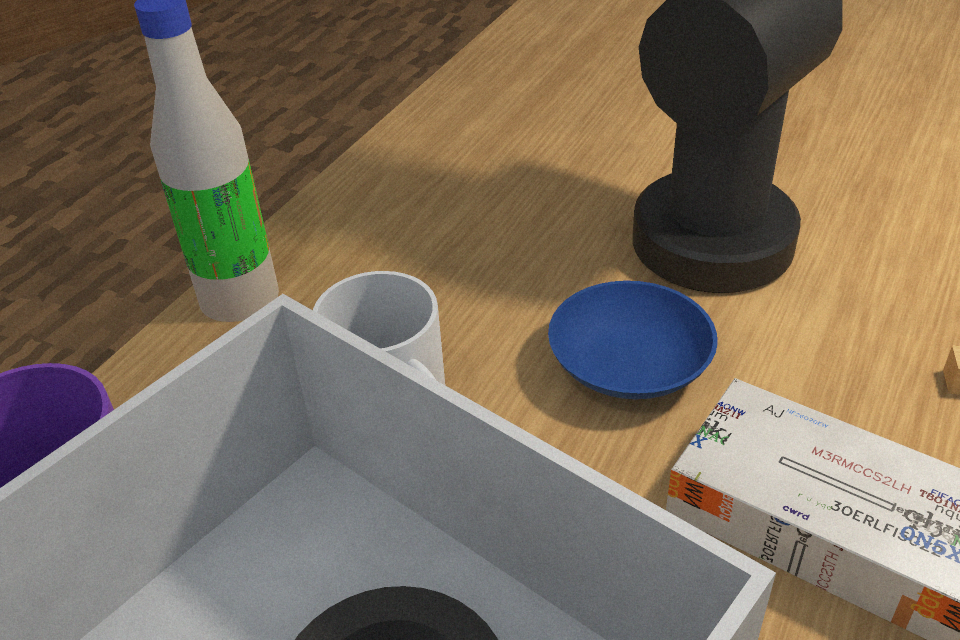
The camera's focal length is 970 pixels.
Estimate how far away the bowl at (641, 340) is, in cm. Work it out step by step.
True size ~ 11.0 cm
Opposite edges: (549, 340), (716, 340)
Apparent size = 716 - 549 = 167 px
Distance = focal length * true size / apparent size = 970 * 11.0 / 167 = 63.9 cm
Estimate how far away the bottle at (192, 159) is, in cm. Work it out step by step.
True size ~ 5.9 cm
Opposite edges: (157, 168), (245, 146)
Apparent size = sqrt((245 - 157)**2 + (168 - 146)**2) = 91 px
Distance = focal length * true size / apparent size = 970 * 5.9 / 91 = 62.9 cm
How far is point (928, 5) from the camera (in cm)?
106.4
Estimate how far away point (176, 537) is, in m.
0.547
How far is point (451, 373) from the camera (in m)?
0.664
